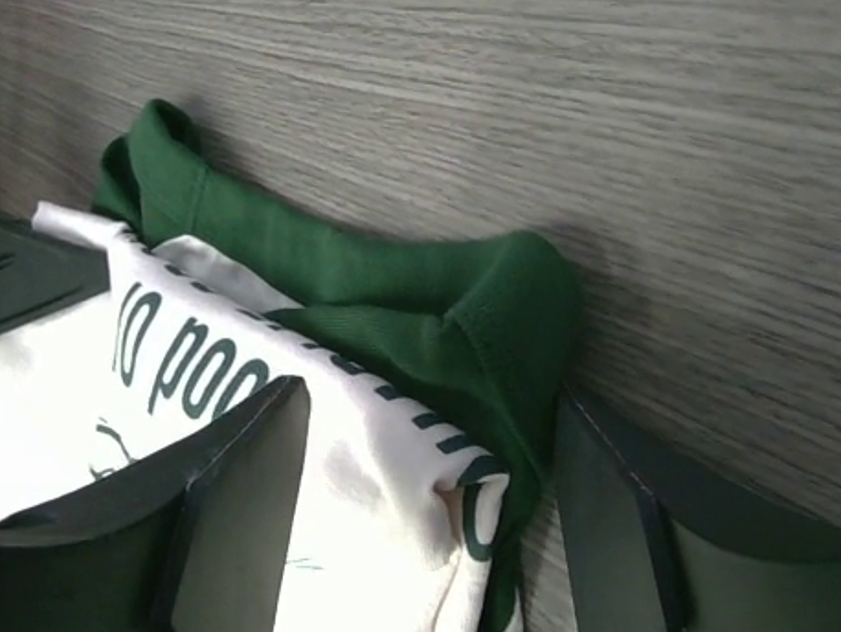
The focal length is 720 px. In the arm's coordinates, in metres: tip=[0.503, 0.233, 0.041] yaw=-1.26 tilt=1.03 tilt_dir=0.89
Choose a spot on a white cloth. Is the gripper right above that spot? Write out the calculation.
White cloth: pixel (111, 381)
Spot straight below the gripper: (424, 394)
Gap right in the image: about -0.121 m
Gap up in the image: about -0.010 m
Image right, in the arm's axes = (cos(yaw), sin(yaw)) = (cos(-1.26), sin(-1.26)) = (0.306, -0.952)
Image up, in the arm's axes = (-sin(yaw), cos(yaw)) = (0.952, 0.306)
Move = gap right * image right + gap up * image up = -0.121 * (0.306, -0.952) + (-0.010) * (0.952, 0.306) = (-0.047, 0.112) m
New position = tip + move = (0.503, 0.233) + (-0.047, 0.112) = (0.456, 0.345) m
Distance to move = sqrt((-0.047)^2 + 0.112^2) = 0.121 m
Lined up (within 0.02 m)? 0.121 >= 0.02, so no
